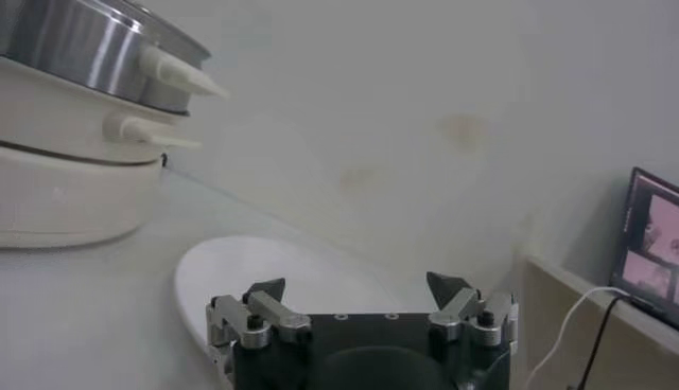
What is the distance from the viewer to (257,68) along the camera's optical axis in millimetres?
668

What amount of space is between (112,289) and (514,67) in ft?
2.384

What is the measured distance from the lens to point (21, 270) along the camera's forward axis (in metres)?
0.270

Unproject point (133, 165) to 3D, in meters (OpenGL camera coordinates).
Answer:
(-0.207, 0.033, -0.344)

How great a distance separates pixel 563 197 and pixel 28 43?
833 millimetres

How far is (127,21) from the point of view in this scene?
0.272 m

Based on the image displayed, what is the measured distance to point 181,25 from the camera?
655mm

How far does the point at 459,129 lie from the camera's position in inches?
27.28

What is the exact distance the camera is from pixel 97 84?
0.881ft

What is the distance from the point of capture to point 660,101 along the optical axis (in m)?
0.692

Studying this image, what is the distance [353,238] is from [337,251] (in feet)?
0.161

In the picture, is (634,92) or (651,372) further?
(634,92)

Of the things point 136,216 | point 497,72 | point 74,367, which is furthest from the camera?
point 497,72

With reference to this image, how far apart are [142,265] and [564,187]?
75.9cm

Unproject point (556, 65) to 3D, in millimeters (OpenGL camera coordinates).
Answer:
(412, 259, -675)

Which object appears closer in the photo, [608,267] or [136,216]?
[136,216]

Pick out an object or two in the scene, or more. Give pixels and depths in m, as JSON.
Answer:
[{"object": "steamer", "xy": [73, 53], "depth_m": 0.252}]

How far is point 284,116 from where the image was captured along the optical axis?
0.682 meters
